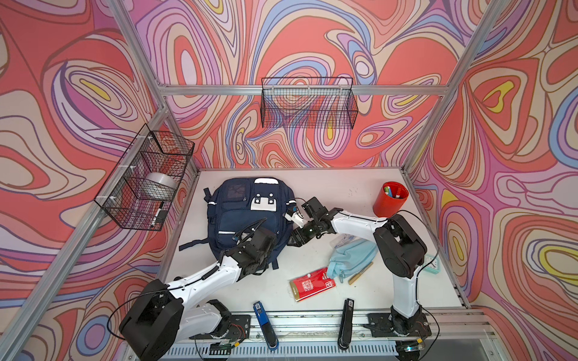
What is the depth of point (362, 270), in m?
0.869
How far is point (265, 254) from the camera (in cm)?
74.8
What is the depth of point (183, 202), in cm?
114.5
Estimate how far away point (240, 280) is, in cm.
61.0
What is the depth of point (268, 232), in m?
0.692
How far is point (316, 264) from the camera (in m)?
0.895
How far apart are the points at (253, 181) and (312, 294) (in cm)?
55.5
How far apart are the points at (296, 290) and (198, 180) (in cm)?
76.7
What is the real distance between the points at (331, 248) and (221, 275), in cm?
52.6
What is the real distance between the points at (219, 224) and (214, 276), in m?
0.412
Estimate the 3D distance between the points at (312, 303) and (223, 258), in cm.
41.1
